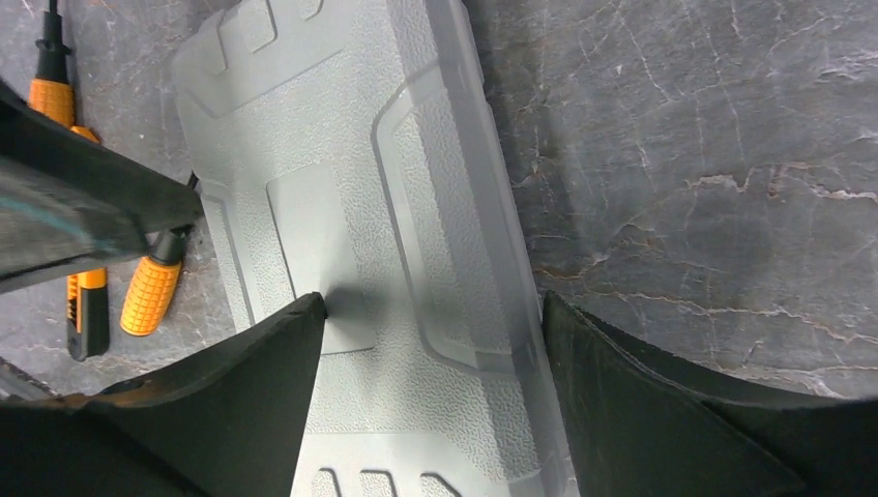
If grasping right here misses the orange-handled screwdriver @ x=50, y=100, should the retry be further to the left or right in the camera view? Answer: left
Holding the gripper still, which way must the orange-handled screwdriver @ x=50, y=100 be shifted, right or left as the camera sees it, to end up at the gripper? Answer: right
